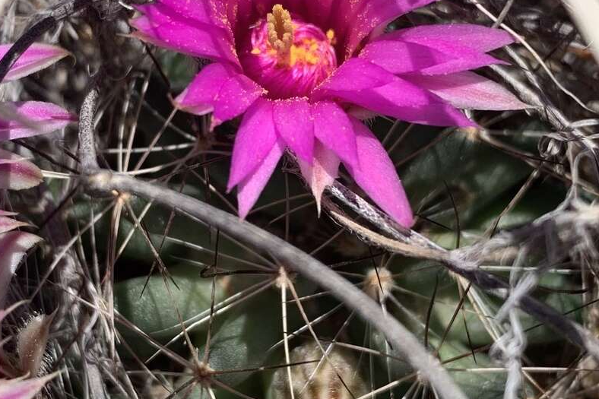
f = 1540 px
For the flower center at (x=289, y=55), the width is 11 mm.
